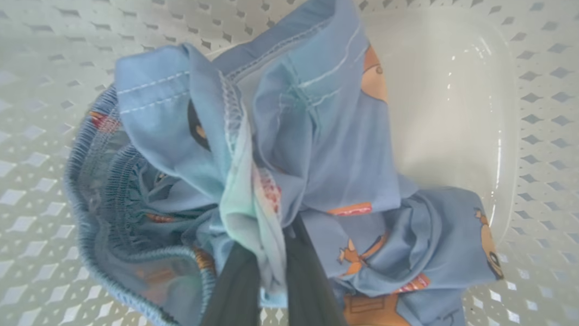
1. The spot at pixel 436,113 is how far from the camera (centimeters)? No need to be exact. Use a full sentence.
Looking through the camera, the spot at pixel 436,113 is about 15 centimeters away.
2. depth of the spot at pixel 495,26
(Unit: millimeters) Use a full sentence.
The estimated depth of the spot at pixel 495,26 from the camera is 120 millimeters.
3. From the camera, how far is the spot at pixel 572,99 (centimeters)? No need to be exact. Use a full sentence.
In camera coordinates, the spot at pixel 572,99 has a depth of 11 centimeters.
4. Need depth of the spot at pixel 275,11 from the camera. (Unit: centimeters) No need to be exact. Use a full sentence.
The distance from the camera to the spot at pixel 275,11 is 12 centimeters.
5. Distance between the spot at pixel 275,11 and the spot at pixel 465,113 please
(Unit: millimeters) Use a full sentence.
The straight-line distance between the spot at pixel 275,11 and the spot at pixel 465,113 is 119 millimeters.
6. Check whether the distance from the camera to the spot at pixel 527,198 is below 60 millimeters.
no
